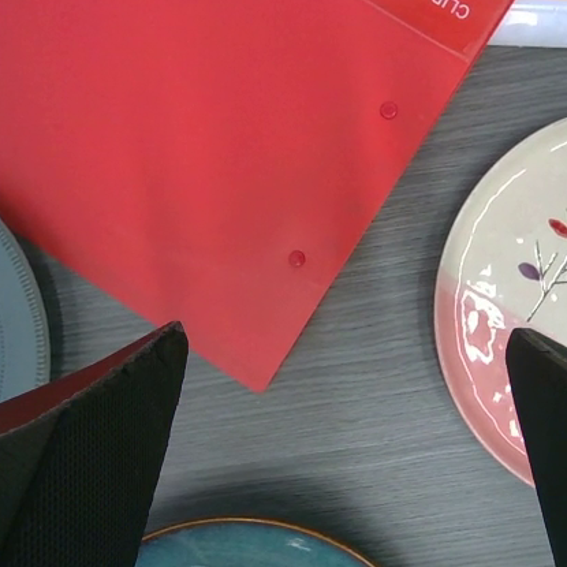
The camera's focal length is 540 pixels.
Q: If the red book seen at (193, 115) were shoved to the left across the picture, would it head toward the edge or the middle?
A: the edge
Q: Is a small leftward camera yaw a good way to centre the red book seen at (193, 115)?
A: yes
